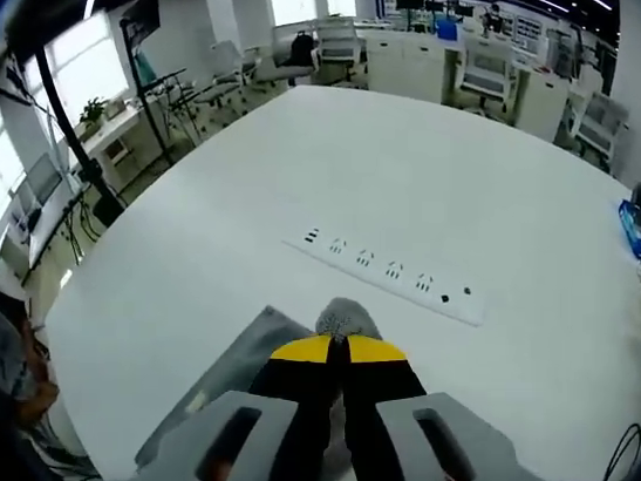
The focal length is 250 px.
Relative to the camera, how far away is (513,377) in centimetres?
19.0

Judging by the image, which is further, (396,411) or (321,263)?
(321,263)

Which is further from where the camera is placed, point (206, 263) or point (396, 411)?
point (206, 263)

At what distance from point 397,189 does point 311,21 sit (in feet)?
8.621

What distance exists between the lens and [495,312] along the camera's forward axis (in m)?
0.245

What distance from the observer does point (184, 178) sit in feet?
1.716

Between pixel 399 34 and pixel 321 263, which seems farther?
pixel 399 34

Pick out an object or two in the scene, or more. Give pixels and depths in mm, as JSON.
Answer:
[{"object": "power strip", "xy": [395, 277], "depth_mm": 303}]

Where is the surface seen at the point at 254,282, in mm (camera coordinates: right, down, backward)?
(-89, 57, -326)

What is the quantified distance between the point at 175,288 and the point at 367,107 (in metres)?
0.645

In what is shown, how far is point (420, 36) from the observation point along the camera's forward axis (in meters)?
1.843

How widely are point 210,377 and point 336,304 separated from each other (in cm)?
22.7

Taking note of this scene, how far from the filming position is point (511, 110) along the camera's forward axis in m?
1.660

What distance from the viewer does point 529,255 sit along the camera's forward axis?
0.917ft

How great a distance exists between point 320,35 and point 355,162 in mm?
2455

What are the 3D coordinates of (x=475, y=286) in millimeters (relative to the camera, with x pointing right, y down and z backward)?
(198, 63, -273)

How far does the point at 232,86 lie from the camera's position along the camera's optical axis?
238.0 centimetres

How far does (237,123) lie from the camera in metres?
0.675
